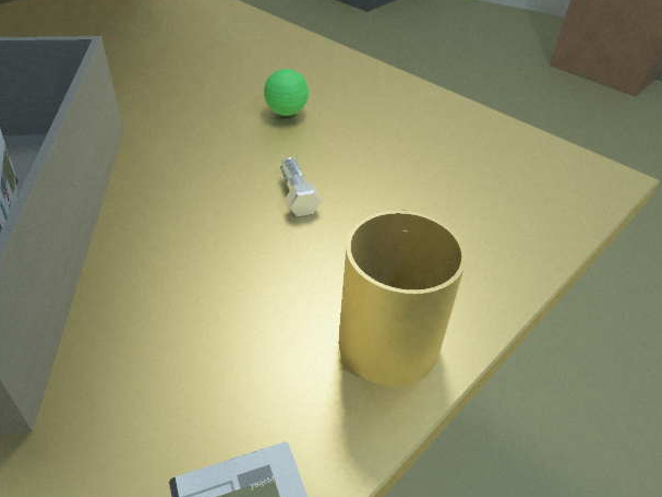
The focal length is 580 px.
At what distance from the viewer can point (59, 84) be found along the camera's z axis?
0.642 metres

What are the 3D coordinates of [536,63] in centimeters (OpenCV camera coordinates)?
(77.5, -69.7, 222.4)

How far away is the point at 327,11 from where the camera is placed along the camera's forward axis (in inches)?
99.42

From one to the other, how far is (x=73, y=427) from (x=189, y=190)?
284 mm

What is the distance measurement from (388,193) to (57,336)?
0.356 metres

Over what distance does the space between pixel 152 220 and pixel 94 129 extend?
0.110 m

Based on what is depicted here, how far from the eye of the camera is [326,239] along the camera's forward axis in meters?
0.575

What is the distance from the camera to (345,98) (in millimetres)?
777

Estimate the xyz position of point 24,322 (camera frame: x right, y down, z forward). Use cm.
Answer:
(-21.9, 5.3, 40.6)

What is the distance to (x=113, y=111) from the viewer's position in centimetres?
65.8

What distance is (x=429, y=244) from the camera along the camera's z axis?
451 millimetres

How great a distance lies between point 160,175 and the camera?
2.100 feet

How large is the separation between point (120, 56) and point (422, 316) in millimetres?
667

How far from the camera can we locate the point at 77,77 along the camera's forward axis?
1.807 ft

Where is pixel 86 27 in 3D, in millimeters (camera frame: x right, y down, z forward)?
(-390, -352, 911)

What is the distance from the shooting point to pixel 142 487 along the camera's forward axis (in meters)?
0.389

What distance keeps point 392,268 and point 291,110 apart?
1.038 ft
